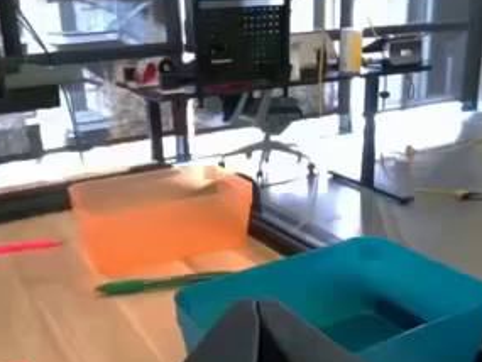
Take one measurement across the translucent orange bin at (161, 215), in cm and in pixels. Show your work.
Real size ~ 18.1 cm
Opposite edges: (80, 231), (249, 203)
Size in pixels = sqrt((249 - 80)**2 + (231 - 203)**2) = 171 px
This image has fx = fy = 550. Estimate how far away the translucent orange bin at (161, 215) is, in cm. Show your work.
Distance from the camera = focal length * real size / size in pixels = 550 * 18.1 / 171 = 58.2 cm
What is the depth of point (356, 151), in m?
3.845
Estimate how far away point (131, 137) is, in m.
3.763
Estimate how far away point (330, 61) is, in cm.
292.6
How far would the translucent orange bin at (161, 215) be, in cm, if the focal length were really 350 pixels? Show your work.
Distance from the camera = focal length * real size / size in pixels = 350 * 18.1 / 171 = 37.0 cm
